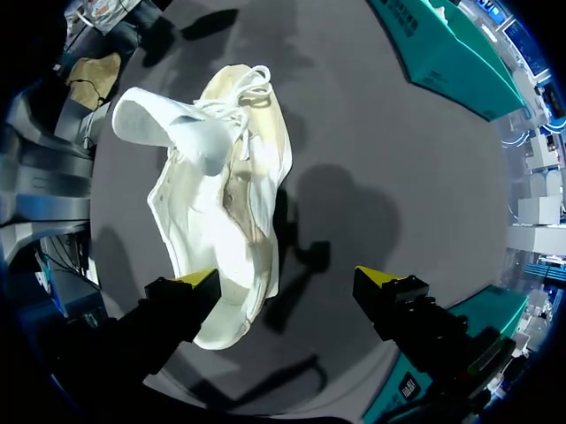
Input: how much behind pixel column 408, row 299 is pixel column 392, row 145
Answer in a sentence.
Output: Pixel column 392, row 145 sits 6.2 inches further back.
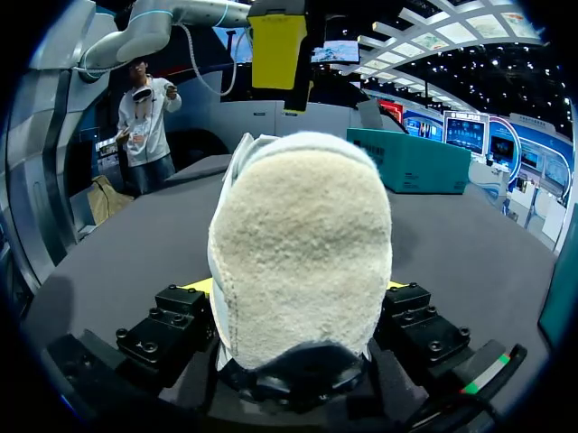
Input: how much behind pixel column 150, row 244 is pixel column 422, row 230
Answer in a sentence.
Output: Pixel column 422, row 230 sits 2.0 inches further back.
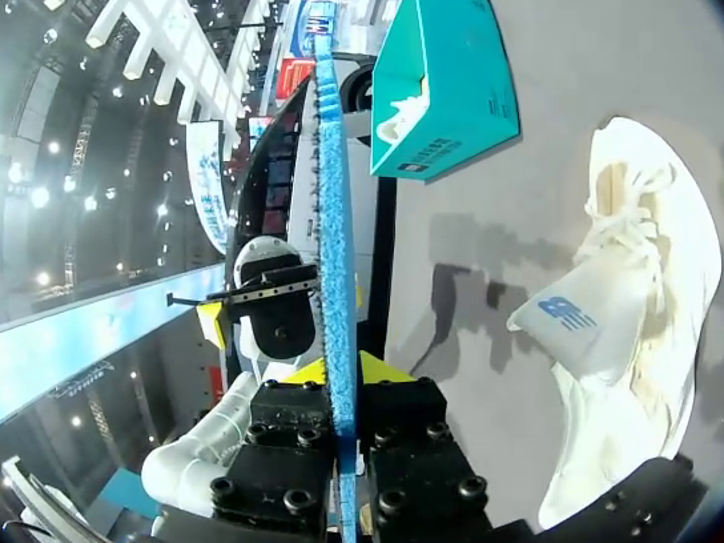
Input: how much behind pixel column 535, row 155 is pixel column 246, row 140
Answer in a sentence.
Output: Pixel column 246, row 140 sits 223.4 inches further back.
